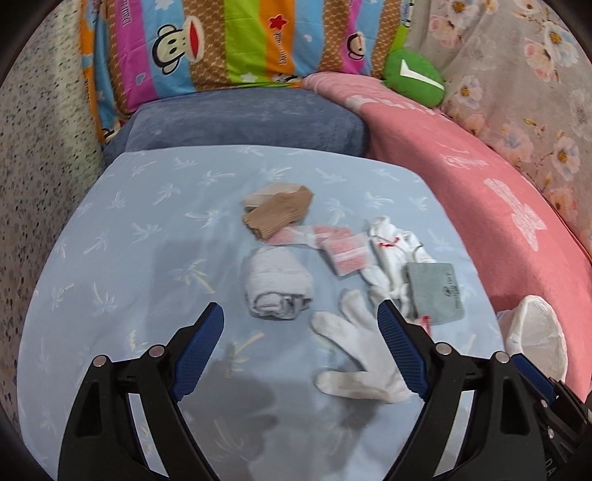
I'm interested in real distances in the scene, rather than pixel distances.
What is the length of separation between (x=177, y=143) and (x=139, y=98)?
15.91 inches

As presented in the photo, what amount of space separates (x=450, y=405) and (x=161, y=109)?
80.2 centimetres

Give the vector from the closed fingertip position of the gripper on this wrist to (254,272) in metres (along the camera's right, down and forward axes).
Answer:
(-0.039, -0.009, 0.056)

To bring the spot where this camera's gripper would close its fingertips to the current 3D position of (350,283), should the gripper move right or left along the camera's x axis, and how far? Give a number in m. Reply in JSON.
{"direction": "right", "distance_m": 0.052}

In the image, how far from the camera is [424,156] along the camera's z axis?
0.469m

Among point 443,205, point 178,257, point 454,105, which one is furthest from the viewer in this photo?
point 454,105

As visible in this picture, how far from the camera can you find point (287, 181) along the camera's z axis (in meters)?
0.330

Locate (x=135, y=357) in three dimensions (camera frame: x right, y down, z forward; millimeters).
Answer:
(-151, 106, 146)

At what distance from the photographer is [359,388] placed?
16.4 cm

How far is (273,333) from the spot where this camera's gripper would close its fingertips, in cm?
8.0

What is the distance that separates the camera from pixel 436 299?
216 mm

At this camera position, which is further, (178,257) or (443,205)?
(443,205)

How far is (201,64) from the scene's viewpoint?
0.545 meters

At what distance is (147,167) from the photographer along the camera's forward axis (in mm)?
324

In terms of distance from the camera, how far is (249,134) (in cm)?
50.1

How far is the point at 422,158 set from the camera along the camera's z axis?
476 mm

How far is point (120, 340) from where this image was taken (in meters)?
0.151

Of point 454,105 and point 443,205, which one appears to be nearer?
point 443,205

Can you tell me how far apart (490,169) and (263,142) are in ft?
2.223

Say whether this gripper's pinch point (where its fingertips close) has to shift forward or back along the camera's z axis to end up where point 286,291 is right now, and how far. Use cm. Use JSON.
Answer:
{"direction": "forward", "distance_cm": 5.4}

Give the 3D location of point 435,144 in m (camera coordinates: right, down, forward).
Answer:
(0.342, -0.248, 0.469)

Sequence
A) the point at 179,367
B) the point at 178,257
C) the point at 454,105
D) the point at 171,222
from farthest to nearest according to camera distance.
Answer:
the point at 454,105 → the point at 171,222 → the point at 178,257 → the point at 179,367

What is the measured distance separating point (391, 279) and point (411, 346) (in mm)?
168

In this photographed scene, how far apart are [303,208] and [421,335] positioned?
0.206m

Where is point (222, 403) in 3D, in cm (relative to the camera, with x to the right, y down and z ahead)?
(-6.4, 13.1, 14.2)

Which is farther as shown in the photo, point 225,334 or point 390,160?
point 390,160

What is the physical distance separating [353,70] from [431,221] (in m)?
0.914
